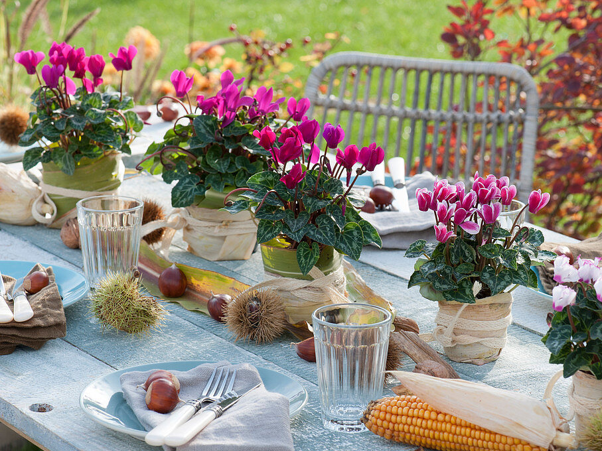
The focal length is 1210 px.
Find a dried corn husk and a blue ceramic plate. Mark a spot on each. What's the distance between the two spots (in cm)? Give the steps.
Dried corn husk: pixel (492, 408), depth ≈ 104.6 cm
Blue ceramic plate: pixel (123, 415), depth ≈ 108.5 cm
Gap in the image plane ≈ 32.8 cm
Depth gap = 108.5 − 104.6 = 3.9 cm
Distance = √(gap in the image plane² + depth gap²) = √(32.8² + 3.9²) = 33.0 cm
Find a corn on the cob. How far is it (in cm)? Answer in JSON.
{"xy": [438, 429], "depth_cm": 105.7}
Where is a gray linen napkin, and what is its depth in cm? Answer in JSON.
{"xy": [228, 430], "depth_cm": 103.9}
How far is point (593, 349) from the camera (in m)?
1.03
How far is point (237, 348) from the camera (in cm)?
127.0
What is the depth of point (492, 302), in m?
1.22
